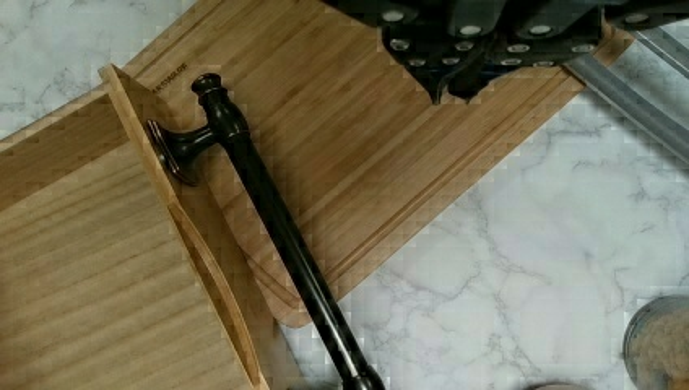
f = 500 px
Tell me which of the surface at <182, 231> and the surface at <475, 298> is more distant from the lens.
surface at <475, 298>

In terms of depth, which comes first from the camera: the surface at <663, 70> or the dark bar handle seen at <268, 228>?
dark bar handle seen at <268, 228>

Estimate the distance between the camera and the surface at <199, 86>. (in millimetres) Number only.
392

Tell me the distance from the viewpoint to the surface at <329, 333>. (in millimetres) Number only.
365

